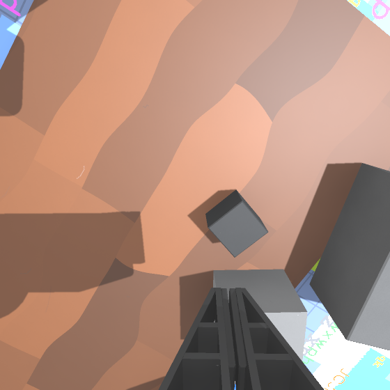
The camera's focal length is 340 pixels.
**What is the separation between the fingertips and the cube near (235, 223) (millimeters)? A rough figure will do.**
roughly 75mm

